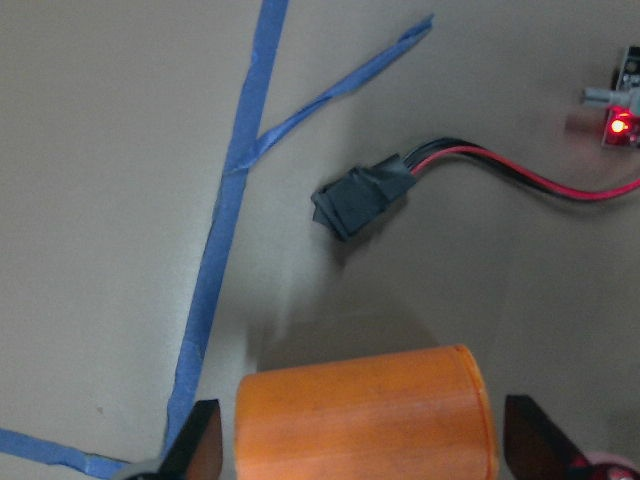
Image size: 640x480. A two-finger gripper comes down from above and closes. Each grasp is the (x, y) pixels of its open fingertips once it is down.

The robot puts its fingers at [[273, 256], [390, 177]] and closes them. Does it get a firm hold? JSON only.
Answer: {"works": false, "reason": "finger_hits_object"}

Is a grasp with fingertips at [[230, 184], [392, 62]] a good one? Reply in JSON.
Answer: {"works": false, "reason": "misses"}

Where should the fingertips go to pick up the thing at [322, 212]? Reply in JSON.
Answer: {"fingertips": [[327, 148], [394, 238]]}

